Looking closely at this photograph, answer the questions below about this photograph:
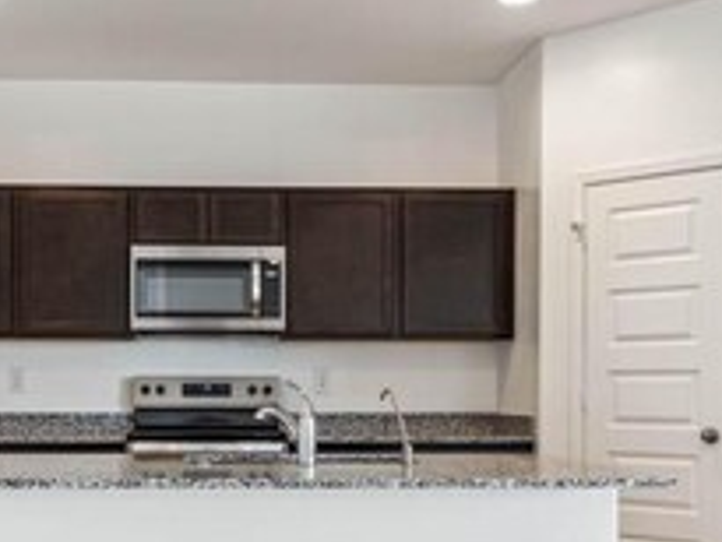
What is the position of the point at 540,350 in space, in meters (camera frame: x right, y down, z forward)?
(0.79, 0.36, 5.39)

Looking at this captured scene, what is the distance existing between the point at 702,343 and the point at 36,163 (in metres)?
3.26

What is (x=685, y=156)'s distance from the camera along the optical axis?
503 centimetres

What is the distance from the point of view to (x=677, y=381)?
16.2 feet

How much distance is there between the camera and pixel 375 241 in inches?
225

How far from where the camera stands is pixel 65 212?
554cm

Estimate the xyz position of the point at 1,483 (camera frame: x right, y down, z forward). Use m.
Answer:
(-0.87, 0.51, 2.77)

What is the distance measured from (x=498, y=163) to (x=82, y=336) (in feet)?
7.49

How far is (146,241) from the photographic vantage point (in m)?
5.57

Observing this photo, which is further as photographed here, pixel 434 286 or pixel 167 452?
pixel 434 286

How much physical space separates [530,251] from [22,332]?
2396 millimetres

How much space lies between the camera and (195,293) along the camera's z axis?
5.55 m

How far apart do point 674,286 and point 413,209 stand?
131 cm

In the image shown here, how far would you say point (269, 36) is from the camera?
5344 mm

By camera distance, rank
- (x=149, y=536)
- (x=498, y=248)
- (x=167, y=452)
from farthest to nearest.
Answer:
1. (x=498, y=248)
2. (x=167, y=452)
3. (x=149, y=536)

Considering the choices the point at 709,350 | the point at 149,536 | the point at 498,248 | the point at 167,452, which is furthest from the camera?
the point at 498,248

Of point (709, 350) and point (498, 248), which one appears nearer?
point (709, 350)

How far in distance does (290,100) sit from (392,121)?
53 cm

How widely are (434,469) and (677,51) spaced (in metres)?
2.61

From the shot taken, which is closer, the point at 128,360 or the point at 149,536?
the point at 149,536

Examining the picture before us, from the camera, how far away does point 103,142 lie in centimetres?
598

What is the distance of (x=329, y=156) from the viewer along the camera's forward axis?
20.2 ft

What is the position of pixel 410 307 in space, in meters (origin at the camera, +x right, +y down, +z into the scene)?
(0.22, 0.18, 5.71)
